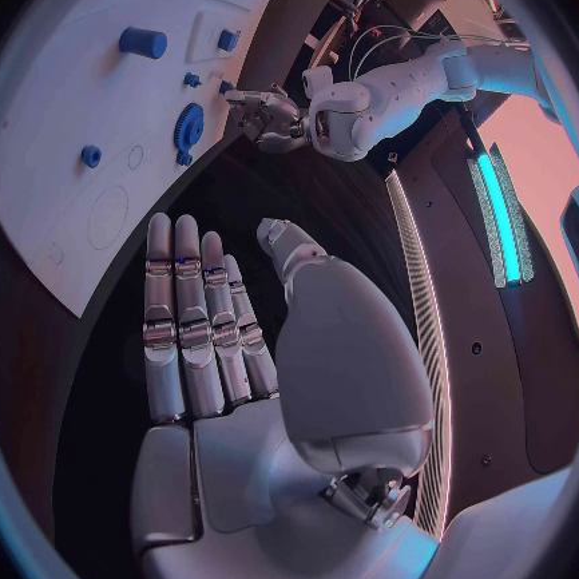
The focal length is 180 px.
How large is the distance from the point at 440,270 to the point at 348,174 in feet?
3.747

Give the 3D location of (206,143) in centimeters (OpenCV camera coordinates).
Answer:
(-16.3, -23.3, 29.5)

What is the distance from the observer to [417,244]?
167.7 centimetres

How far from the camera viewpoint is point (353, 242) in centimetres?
121.6

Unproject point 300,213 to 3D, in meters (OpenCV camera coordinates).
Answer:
(0.060, -0.334, 0.962)

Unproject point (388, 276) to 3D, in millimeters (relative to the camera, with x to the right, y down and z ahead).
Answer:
(833, -92, 1404)

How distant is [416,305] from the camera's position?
148.6 centimetres

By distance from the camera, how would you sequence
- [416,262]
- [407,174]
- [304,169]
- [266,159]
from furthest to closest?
[407,174] → [416,262] → [304,169] → [266,159]

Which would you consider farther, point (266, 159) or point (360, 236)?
point (360, 236)

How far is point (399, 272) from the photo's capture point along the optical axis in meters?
1.581

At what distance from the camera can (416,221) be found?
1778 millimetres

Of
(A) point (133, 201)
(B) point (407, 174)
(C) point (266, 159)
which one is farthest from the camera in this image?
(B) point (407, 174)

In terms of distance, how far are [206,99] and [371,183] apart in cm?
221.4

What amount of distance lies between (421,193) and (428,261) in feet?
2.741

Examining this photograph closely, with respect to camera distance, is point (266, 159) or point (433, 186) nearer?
point (266, 159)

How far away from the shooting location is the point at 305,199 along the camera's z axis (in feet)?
3.392

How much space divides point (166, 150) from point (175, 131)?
0.024m

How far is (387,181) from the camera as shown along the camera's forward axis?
98.78 inches

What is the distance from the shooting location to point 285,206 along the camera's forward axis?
35.58 inches

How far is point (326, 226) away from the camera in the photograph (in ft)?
3.556

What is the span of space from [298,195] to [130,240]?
929mm

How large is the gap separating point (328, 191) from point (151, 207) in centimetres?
121.0

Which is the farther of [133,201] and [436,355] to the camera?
[436,355]
